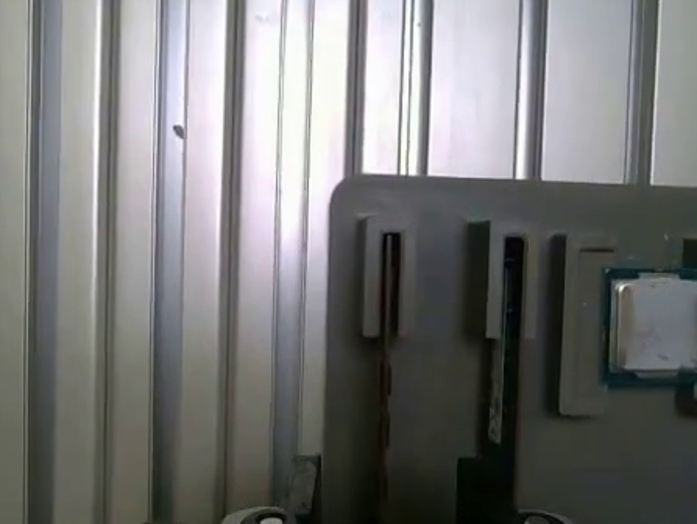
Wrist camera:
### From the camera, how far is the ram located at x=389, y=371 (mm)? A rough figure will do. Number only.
195

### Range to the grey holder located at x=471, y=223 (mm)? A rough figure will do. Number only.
197

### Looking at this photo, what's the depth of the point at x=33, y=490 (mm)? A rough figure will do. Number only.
199

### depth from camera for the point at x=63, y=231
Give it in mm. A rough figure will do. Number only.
199

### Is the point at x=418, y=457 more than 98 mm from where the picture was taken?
Yes

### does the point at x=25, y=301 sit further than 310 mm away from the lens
No

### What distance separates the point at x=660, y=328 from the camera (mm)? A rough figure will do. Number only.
193

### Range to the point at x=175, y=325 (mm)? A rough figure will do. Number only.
202

